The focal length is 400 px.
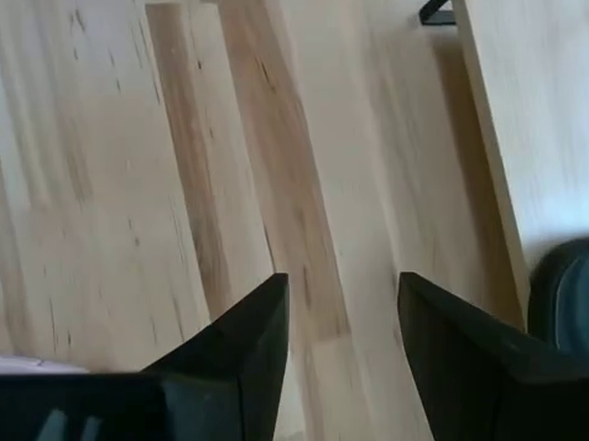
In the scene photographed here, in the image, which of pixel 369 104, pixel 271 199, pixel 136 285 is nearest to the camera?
pixel 136 285

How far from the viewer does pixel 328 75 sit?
28.4 centimetres

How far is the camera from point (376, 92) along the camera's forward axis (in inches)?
11.58

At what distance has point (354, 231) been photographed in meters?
0.278

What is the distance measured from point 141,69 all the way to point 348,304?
198 millimetres

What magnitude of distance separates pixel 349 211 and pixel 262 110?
0.090m

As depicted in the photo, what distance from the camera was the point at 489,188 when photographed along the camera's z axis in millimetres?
318

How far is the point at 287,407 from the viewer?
25.2cm

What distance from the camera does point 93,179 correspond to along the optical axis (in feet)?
0.759

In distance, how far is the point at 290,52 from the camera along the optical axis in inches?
10.89

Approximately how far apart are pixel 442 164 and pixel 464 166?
0.071 ft

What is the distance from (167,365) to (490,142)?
27.3 centimetres

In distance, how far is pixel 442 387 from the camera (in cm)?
7.7

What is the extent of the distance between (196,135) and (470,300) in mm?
234

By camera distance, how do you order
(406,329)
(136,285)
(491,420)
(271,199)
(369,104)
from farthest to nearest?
(369,104)
(271,199)
(136,285)
(406,329)
(491,420)

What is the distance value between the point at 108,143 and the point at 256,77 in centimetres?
10.2

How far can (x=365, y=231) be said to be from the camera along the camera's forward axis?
28.0 centimetres

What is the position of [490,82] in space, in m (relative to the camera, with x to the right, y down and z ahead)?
(0.136, -0.096, 0.270)

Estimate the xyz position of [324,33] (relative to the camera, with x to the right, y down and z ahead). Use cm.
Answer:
(2.2, -13.4, 28.6)

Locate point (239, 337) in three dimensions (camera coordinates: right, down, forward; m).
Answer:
(-0.009, 0.020, 0.069)

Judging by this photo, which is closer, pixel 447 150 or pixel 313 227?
pixel 313 227

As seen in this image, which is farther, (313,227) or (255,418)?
(313,227)

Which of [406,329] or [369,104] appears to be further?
[369,104]
